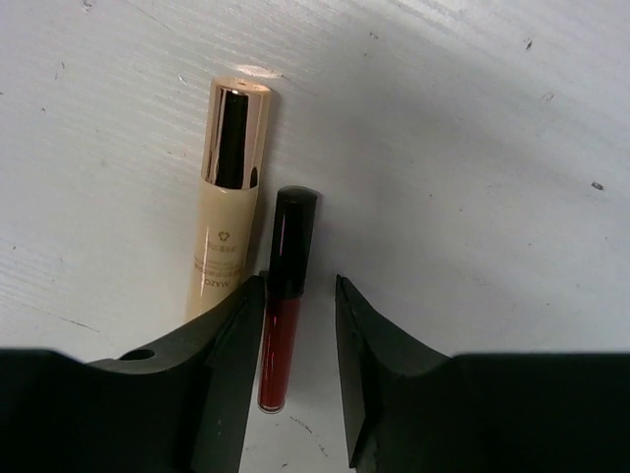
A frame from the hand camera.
To line up with the beige makeup tube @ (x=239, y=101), the gripper must shift left.
The remaining forward travel before the fingers are even with the beige makeup tube is 0.7 in.
